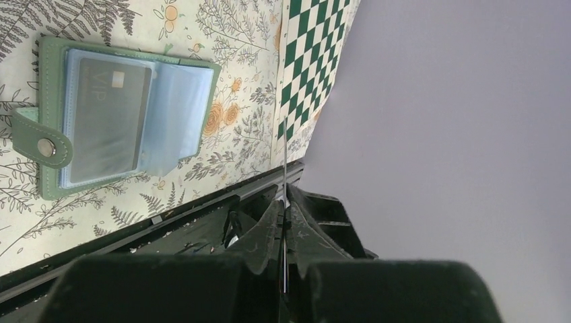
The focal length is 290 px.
What's the camera's distance to the point at <114, 162>? Answer in a sentence.

From where the picture was taken, the point at <114, 162> is about 8.7 inches away.

Is the point at <12, 142> more distant from the camera than 5 inches?

yes

Estimate the camera's range to the point at <118, 159>. Answer in a sentence.

In camera coordinates, the point at <118, 159> has a depth of 8.8 inches.

